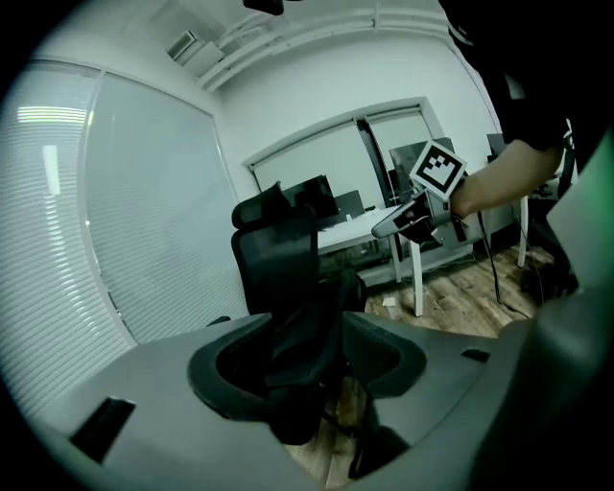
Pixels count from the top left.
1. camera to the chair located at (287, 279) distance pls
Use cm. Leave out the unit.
66.1
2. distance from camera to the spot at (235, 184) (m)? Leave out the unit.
1.399
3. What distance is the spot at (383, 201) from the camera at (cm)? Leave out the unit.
155.0
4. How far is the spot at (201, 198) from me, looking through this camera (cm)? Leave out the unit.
95.6
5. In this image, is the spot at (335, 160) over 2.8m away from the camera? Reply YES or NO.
NO
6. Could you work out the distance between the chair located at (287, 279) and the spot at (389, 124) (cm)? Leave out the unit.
203.3
